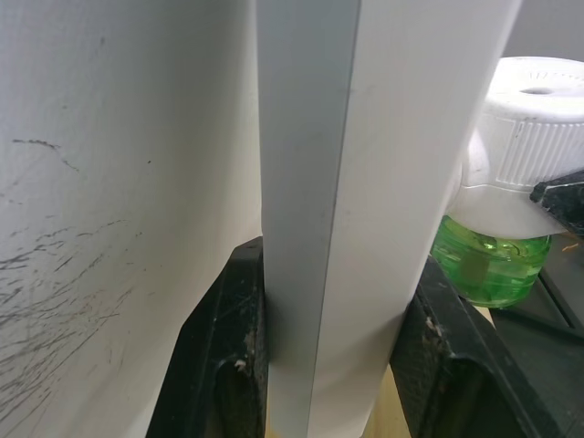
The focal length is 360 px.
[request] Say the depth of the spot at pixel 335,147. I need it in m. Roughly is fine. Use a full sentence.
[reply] From the lens, the spot at pixel 335,147 is about 0.05 m away.
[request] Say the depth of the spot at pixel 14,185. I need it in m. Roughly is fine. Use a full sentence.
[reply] From the lens, the spot at pixel 14,185 is about 0.06 m away.
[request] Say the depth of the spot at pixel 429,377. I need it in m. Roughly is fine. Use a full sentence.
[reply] From the lens, the spot at pixel 429,377 is about 0.06 m away.
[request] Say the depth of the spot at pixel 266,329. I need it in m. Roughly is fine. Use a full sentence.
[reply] From the lens, the spot at pixel 266,329 is about 0.07 m away.
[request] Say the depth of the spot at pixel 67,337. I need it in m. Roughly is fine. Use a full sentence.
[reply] From the lens, the spot at pixel 67,337 is about 0.09 m away.
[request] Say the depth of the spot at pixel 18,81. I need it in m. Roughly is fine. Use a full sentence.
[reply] From the lens, the spot at pixel 18,81 is about 0.06 m away.
